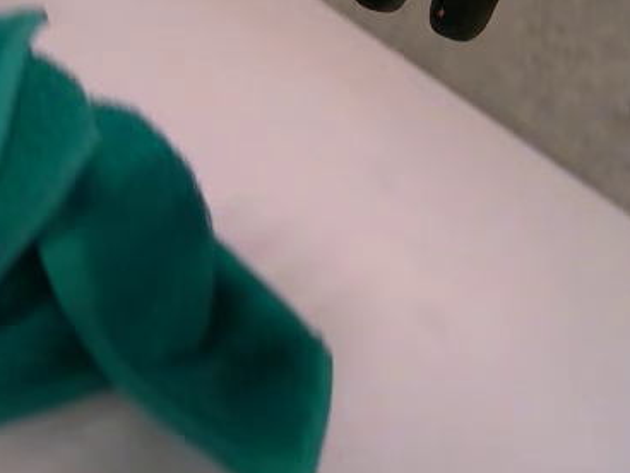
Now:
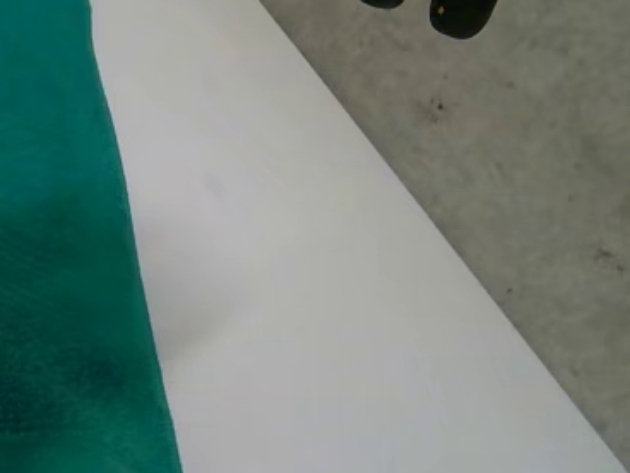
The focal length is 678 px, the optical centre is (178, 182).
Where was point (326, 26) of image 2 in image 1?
[473, 54]
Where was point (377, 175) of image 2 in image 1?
[589, 211]
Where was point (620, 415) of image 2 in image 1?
out of view
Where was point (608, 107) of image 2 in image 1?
out of view
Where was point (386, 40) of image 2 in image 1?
[552, 52]
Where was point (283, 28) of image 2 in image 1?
[423, 68]
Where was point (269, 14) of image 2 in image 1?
[403, 58]
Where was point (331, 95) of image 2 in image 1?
[502, 129]
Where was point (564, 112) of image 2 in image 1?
out of view
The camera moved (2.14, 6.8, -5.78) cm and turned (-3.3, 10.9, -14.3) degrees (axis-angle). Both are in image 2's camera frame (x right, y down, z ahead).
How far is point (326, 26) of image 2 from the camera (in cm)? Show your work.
Match in image 1: (473, 54)
Lens distortion: small
With the camera's turn undone = (473, 54) rotated by (3.3, -10.9, 14.3) degrees = (358, 81)
Disparity in y = 81 - 26 = 55 px
Pixels from centre = 81 - 182 = -101 px
Depth = (focal length * move down - pixels from centre * move ahead) / disparity = (678 * 6.8 - (-101) * (-5.78)) / 55 = (4610.4 - 583.78) / 55 = 4026.62 / 55 = 73.2 cm
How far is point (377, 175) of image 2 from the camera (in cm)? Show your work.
Match in image 1: (589, 211)
Lens distortion: small
With the camera's turn undone = (589, 211) rotated by (3.3, -10.9, 14.3) degrees = (416, 248)
Disparity in y = 248 - 175 = 73 px
Pixels from centre = 248 - 182 = 66 px
Depth = (focal length * move down - pixels from centre * move ahead) / disparity = (678 * 6.8 - 66 * (-5.78)) / 73 = (4610.4 - (-381.48)) / 73 = 4991.88 / 73 = 68.4 cm
